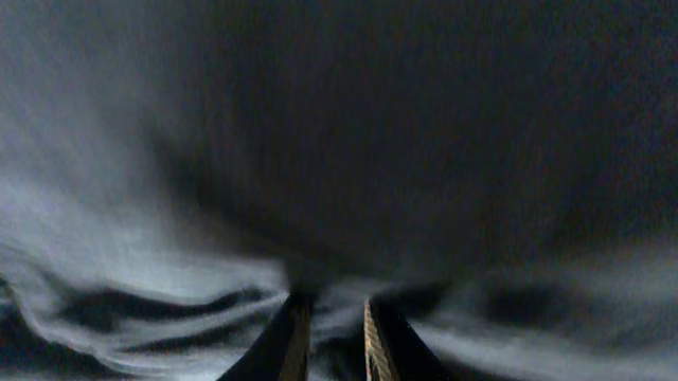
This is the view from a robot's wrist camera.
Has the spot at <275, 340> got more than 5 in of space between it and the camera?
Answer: no
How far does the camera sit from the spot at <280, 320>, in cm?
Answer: 7.3 cm
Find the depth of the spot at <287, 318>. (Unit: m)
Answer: 0.074 m
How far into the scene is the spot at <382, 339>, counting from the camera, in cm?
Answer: 6.7 cm
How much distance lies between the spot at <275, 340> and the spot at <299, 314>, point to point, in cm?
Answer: 1.2 cm
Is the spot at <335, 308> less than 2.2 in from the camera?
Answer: no
